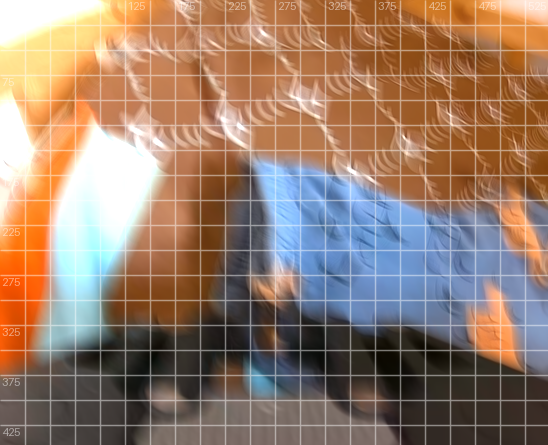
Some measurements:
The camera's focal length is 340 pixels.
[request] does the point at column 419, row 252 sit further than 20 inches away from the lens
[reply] no
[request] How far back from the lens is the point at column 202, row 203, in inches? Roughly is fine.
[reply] about 7 inches
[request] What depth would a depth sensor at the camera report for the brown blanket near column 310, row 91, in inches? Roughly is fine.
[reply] about 10 inches
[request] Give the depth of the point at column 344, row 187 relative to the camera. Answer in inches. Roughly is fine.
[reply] about 8 inches
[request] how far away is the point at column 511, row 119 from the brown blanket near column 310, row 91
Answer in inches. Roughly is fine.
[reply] about 12 inches
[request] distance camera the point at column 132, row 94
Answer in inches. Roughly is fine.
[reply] about 7 inches
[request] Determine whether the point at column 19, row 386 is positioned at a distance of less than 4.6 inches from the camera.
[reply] yes
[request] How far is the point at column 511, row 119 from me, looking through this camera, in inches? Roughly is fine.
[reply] about 14 inches
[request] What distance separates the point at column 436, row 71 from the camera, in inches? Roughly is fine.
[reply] about 14 inches
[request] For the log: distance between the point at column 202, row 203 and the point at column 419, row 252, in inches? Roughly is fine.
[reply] about 5 inches
